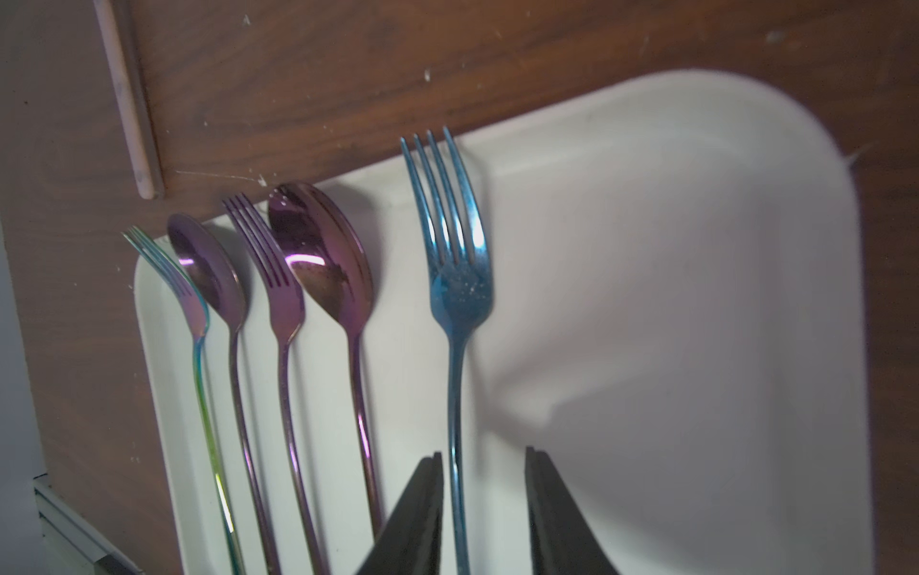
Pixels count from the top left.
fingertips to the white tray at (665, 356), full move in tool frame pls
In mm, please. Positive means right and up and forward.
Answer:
52, 34, 9
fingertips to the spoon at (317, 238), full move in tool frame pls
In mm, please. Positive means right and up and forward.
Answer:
-54, 53, 45
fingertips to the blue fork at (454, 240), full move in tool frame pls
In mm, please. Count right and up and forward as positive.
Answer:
-6, 54, 39
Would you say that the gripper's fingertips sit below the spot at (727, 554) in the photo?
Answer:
no
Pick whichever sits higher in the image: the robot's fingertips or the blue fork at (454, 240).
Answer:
the blue fork at (454, 240)
